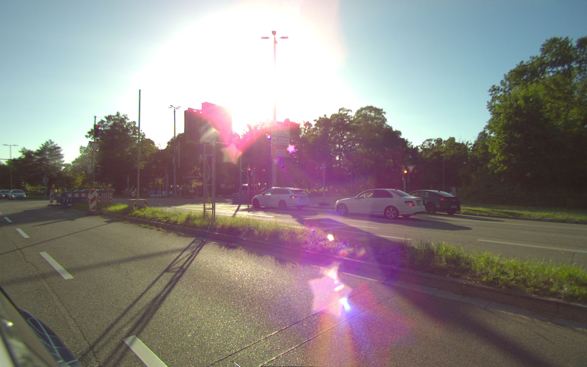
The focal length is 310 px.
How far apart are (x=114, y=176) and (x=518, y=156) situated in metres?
70.6

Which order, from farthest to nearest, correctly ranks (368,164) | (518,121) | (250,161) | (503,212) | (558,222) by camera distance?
(368,164) → (250,161) → (518,121) → (503,212) → (558,222)

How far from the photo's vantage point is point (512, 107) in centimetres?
2349

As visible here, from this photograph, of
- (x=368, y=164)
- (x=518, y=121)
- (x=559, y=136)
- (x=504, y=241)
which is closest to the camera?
(x=504, y=241)

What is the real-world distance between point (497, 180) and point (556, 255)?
26660 millimetres

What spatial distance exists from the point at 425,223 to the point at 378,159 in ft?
216

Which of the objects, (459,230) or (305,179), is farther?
(305,179)

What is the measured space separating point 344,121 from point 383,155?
44.5 ft

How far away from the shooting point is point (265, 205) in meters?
20.6

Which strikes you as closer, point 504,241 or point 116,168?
point 504,241

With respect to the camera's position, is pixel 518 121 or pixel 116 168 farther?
pixel 116 168

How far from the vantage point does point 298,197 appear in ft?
63.0

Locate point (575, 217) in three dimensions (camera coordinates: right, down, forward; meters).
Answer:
(13.93, 1.67, 14.84)

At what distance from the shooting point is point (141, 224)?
11.8 metres

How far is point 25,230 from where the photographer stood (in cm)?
1070

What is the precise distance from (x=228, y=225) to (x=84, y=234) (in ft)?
16.2

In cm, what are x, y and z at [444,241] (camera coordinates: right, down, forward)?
(414, 151, 812)

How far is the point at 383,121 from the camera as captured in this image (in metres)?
76.5

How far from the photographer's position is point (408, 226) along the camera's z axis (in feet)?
37.2

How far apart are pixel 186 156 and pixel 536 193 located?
5919 centimetres

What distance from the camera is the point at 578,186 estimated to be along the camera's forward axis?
2469 centimetres

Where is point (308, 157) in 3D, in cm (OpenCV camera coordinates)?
(466, -565, 7079)

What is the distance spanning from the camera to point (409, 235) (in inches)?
355
